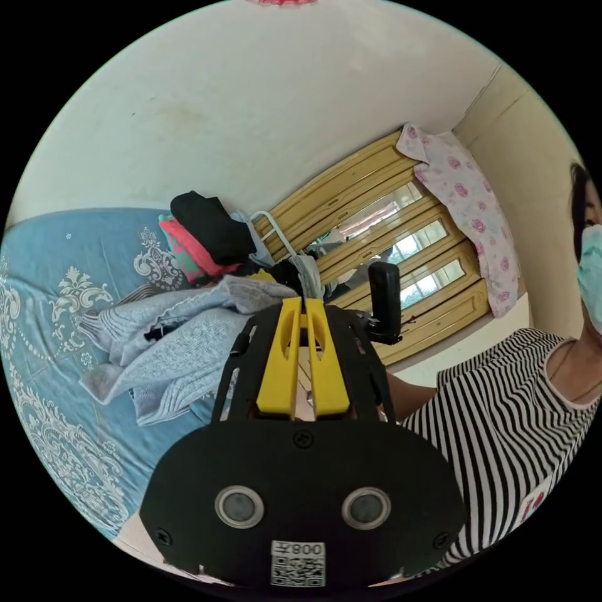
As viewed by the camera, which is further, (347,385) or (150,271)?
(150,271)

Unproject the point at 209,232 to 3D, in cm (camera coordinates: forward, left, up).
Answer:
(61.3, 37.7, 29.5)

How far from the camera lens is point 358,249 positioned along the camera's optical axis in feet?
3.895

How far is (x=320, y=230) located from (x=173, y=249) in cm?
95.5

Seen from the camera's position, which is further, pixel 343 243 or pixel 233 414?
pixel 343 243

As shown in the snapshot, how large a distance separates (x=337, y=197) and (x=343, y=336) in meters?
1.299

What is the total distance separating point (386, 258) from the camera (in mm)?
1172

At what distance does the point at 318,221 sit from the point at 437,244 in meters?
0.879

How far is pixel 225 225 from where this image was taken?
67.9cm

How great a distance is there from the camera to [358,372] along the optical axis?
74 mm

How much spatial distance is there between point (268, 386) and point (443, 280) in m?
1.457

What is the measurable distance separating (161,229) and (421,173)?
4.982 feet

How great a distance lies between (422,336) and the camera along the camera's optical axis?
1.226 meters

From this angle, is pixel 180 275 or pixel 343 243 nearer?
pixel 180 275

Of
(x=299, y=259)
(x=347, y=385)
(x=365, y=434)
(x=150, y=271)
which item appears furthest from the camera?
(x=299, y=259)

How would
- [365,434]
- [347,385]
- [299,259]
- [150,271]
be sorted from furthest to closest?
[299,259] → [150,271] → [347,385] → [365,434]

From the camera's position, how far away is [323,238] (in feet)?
4.093

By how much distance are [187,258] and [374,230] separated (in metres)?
1.141

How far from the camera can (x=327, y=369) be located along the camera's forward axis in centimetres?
7.6

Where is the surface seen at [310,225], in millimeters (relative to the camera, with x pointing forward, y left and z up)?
(1199, -53, 588)

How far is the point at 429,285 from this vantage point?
111.1 cm

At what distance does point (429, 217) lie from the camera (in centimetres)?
94.4

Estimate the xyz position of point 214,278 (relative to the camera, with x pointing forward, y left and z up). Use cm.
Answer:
(70.3, 38.6, 12.4)
